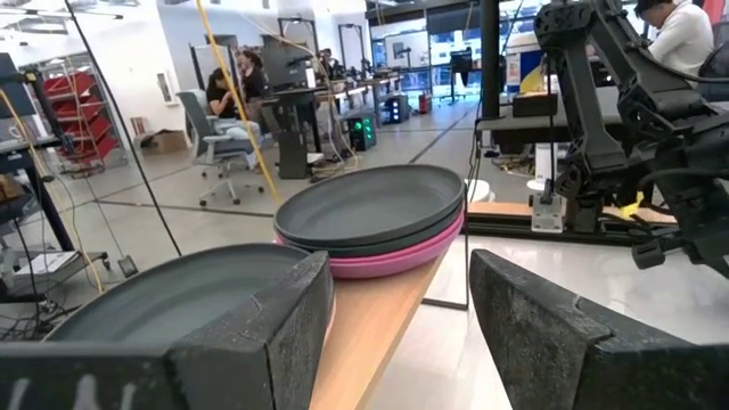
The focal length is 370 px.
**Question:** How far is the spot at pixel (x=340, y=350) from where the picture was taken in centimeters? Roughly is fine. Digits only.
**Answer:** 26

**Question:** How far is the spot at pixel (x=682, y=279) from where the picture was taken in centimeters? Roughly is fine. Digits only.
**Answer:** 50

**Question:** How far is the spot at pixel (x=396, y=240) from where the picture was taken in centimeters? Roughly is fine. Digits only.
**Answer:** 31

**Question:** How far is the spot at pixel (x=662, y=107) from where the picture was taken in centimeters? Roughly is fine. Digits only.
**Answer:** 44

